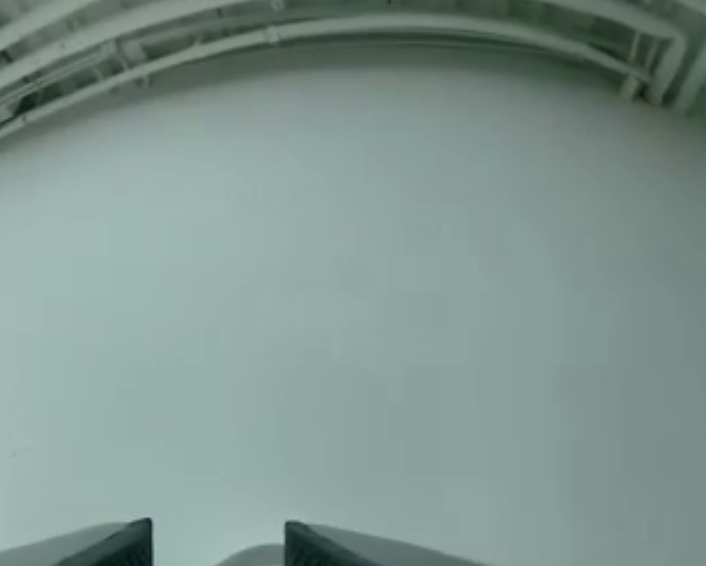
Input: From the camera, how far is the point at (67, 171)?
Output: 102.9 centimetres
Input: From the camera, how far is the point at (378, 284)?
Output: 77.1 centimetres
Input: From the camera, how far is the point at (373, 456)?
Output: 58.2 centimetres
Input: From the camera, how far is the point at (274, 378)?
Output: 64.6 centimetres
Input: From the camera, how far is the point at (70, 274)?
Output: 76.9 centimetres
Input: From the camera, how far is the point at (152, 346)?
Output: 66.5 centimetres
